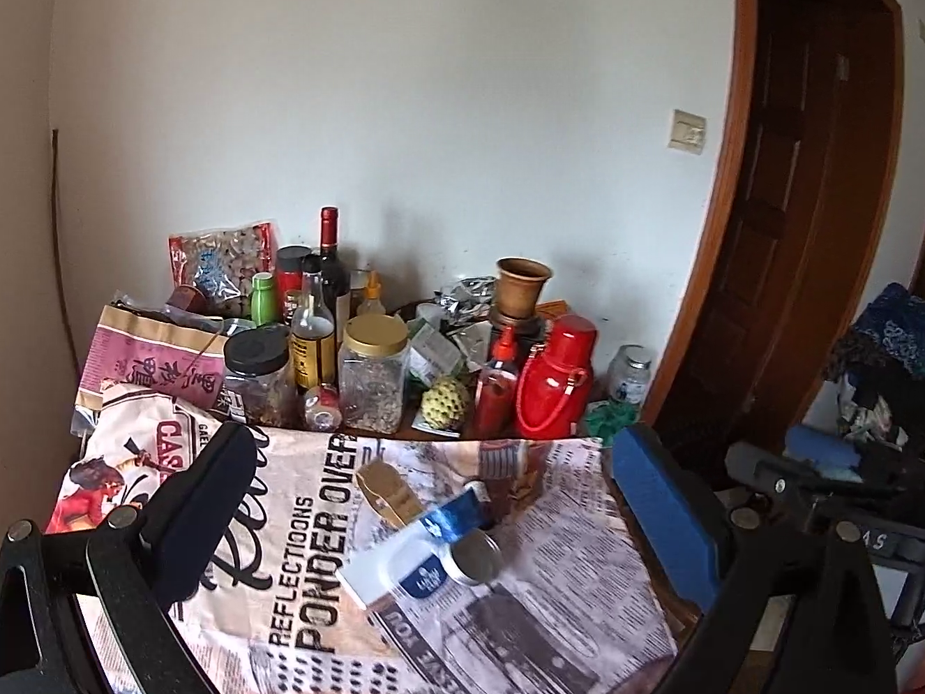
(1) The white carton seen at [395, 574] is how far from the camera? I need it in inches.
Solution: 15.1 inches.
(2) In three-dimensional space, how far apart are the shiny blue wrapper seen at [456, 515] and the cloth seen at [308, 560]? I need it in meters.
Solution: 0.179 meters.
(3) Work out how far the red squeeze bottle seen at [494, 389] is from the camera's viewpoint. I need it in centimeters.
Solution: 62.2 centimeters.
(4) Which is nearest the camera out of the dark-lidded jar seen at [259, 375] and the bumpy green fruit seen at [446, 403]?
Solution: The dark-lidded jar.
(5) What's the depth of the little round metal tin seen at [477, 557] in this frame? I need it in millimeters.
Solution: 408 millimeters.
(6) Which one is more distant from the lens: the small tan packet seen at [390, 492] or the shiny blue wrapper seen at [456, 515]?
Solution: The small tan packet.
